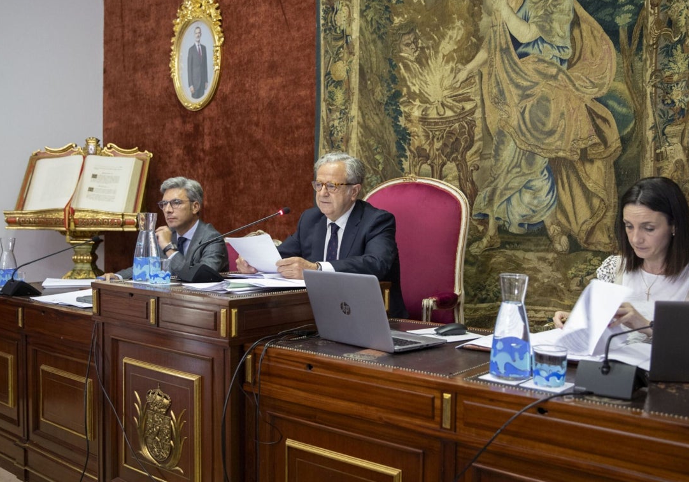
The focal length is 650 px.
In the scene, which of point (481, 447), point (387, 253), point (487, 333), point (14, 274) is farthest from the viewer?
point (14, 274)

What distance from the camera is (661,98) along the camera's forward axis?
273 centimetres

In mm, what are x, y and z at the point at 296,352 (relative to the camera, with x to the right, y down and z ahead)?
(-129, 299, 1754)

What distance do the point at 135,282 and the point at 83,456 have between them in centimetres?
77

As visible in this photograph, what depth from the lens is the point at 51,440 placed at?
269cm

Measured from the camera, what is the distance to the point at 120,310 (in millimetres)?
2227

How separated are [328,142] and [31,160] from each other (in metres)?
2.35

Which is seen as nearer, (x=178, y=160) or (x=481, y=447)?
(x=481, y=447)

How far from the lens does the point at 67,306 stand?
2.66m

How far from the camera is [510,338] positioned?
1.43 metres

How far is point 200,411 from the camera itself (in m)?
1.96

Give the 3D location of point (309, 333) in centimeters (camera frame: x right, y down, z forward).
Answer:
(-11, 28, 201)

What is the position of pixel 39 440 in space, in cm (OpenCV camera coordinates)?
(-129, 84, 277)

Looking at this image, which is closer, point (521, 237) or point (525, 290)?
point (525, 290)

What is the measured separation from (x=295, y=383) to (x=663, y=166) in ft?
6.22

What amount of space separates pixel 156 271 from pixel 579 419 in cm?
150

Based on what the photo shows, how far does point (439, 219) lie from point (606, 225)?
75 centimetres

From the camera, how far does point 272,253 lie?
229cm

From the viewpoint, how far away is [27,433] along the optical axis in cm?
284

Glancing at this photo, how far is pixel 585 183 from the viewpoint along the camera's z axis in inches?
118

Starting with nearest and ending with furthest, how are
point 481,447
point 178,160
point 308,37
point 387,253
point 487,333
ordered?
point 481,447 < point 487,333 < point 387,253 < point 308,37 < point 178,160

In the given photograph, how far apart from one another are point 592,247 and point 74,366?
2271 mm
